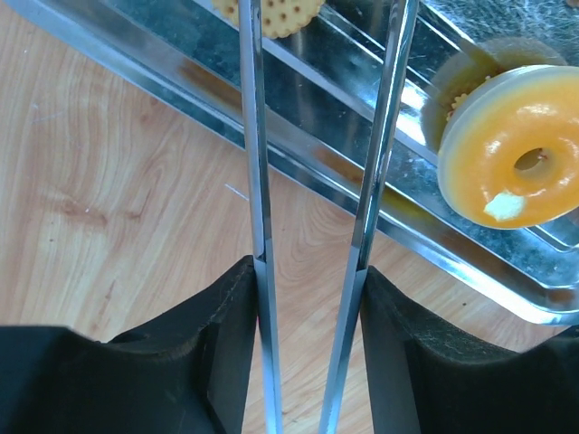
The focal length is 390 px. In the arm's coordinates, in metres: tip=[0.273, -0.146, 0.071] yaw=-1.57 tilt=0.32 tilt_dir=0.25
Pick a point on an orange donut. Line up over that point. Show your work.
Orange donut: pixel (536, 139)
Where the gripper would land: (323, 193)
Gap right in the picture ≈ 0.079 m
Gap up in the picture ≈ 0.046 m
Picture right, in the arm's axes = (cos(yaw), sin(yaw)) = (cos(-1.57), sin(-1.57)) = (0.001, -1.000)
Picture up, in the arm's axes = (-sin(yaw), cos(yaw)) = (1.000, 0.001)
Move = gap right · picture right + gap up · picture up = 0.079 · (0.001, -1.000) + 0.046 · (1.000, 0.001) = (0.046, -0.079) m
New position = tip + move = (0.273, -0.146) + (0.046, -0.079) = (0.319, -0.225) m
Distance to move = √(0.046² + (-0.079)²) = 0.091 m
Lined up before the move (within 0.02 m)? 0.091 ≥ 0.02, so no
